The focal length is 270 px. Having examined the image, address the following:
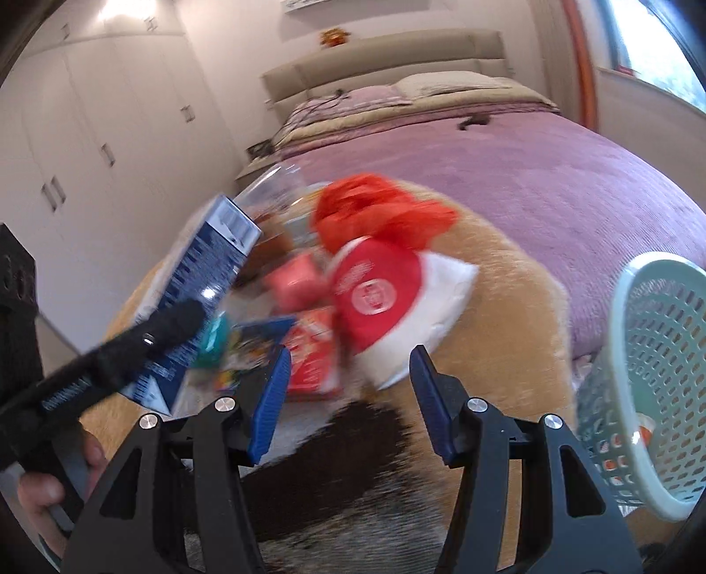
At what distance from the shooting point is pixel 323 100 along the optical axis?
1334 mm

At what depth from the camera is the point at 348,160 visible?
3.310 ft

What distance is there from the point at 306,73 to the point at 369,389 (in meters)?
2.07

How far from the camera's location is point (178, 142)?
1269 mm

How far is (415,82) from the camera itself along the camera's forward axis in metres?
1.24

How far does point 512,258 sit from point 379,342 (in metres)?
0.12

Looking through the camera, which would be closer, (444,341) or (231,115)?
(444,341)

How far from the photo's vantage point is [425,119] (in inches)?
46.62

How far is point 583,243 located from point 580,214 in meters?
0.12

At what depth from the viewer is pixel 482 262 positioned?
0.18 metres

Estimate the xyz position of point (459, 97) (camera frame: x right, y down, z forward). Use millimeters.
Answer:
(578, -1031, 1130)

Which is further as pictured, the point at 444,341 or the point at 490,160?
the point at 490,160

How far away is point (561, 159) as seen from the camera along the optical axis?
627mm

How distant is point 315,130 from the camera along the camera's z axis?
1.26 metres

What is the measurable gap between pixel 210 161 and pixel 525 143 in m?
1.91

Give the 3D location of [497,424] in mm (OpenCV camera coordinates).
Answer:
(42, 40, 64)
